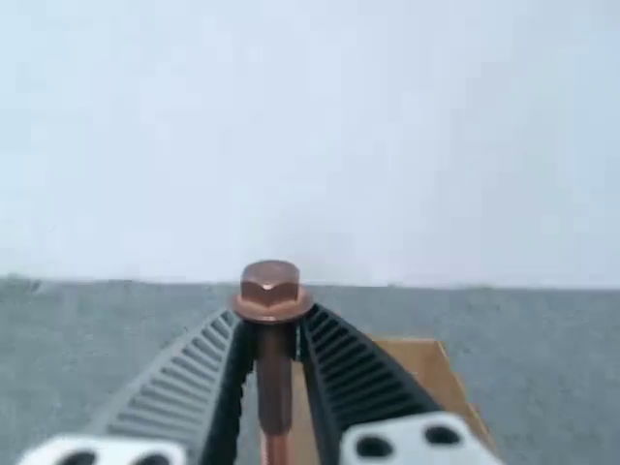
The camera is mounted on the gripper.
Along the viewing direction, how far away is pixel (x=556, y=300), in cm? It's about 52.1 centimeters away.
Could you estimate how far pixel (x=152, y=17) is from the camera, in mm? 330 millimeters or so.
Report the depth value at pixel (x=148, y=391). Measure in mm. 85 millimeters.
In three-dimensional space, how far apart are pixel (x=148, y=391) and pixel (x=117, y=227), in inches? About 15.0 inches.
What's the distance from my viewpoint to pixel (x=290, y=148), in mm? Somewhere near 406 millimeters.
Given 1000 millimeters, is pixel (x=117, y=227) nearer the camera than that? yes
